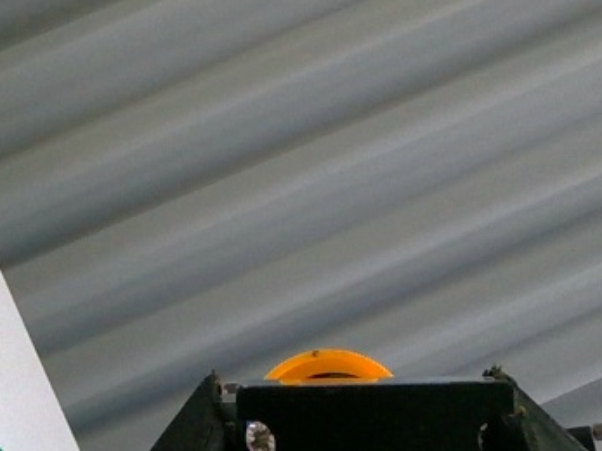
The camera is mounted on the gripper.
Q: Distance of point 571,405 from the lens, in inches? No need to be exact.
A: 38 in
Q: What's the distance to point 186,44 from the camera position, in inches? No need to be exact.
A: 36 in
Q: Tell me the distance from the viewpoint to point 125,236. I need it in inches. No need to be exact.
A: 36 in
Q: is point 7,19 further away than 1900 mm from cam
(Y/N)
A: N
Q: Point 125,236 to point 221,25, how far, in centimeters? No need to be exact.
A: 31 cm
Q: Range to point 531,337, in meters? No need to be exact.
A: 0.96 m
